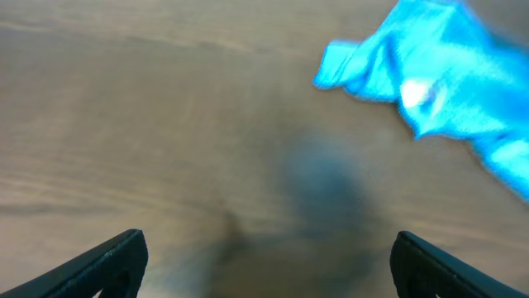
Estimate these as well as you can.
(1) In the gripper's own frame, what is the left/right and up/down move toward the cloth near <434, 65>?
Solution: The sideways and vertical offset from the gripper's axis to the cloth near <434, 65> is 5.4 inches to the right and 1.5 inches up.
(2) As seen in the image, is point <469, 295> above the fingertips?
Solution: No.
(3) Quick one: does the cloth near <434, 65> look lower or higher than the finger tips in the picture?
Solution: The cloth near <434, 65> is higher in the picture.
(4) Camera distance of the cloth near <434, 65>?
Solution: About 8.6 inches.
